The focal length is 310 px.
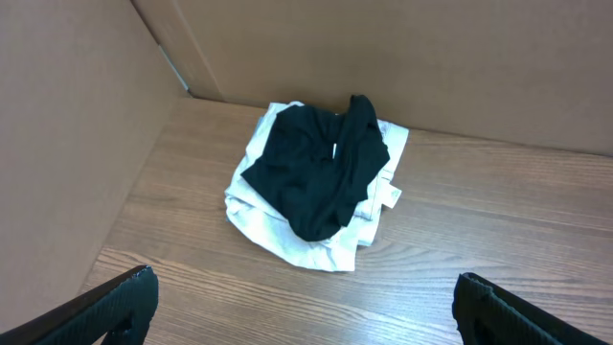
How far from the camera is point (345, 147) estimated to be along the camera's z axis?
1.663 feet

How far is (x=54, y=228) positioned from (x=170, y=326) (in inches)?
9.78

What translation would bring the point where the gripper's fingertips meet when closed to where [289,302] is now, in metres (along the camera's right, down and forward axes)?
(-0.030, 0.187, 0.436)

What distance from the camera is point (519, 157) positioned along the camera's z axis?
622 mm

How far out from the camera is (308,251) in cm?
52.1

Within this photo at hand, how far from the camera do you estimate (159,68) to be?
0.673m

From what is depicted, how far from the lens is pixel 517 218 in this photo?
56.6 cm

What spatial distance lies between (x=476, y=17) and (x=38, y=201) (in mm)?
679

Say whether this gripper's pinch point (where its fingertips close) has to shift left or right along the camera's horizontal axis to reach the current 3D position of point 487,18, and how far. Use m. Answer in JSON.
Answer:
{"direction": "right", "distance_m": 0.235}

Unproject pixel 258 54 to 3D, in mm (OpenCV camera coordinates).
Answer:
(-92, -220, 575)

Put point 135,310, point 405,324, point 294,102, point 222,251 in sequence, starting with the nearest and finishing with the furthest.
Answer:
1. point 135,310
2. point 405,324
3. point 222,251
4. point 294,102

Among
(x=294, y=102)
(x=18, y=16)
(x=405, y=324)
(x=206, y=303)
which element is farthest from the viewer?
(x=294, y=102)

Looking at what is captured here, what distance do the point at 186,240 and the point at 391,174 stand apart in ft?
1.327

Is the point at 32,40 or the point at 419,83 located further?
the point at 419,83

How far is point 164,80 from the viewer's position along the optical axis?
698 millimetres

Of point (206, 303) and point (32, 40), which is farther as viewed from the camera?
point (206, 303)

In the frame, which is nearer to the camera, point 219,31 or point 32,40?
point 32,40

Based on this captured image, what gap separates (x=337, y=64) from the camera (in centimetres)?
55.0

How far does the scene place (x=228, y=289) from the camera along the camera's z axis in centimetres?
54.9

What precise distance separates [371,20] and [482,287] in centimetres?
44.6

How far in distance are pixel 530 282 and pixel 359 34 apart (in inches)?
19.46

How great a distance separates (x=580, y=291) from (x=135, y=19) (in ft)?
3.000

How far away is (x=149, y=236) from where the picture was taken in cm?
60.6

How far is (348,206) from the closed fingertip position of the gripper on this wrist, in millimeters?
392

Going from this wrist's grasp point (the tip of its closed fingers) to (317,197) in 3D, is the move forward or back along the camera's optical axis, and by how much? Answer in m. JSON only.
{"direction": "forward", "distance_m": 0.375}

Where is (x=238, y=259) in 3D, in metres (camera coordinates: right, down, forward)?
(-0.127, 0.158, 0.573)

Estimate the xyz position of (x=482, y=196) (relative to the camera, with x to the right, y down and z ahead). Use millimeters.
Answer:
(333, 45, 591)
